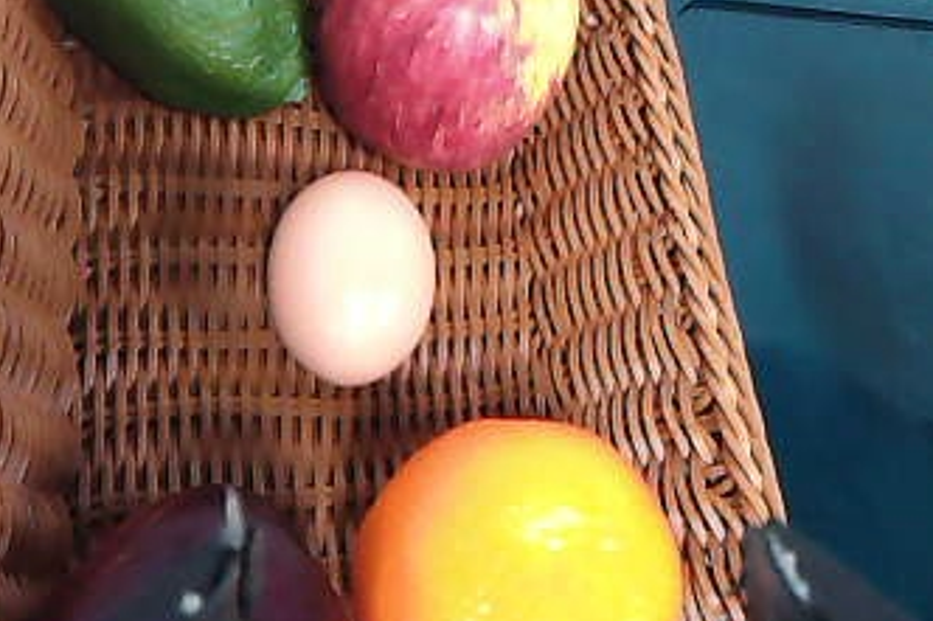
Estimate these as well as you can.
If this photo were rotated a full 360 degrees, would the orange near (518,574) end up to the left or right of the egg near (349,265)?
Right.

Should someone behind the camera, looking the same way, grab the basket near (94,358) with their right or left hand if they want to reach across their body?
Right.

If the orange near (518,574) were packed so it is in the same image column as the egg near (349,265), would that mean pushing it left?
Yes.

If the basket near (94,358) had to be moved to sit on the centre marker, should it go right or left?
Right.

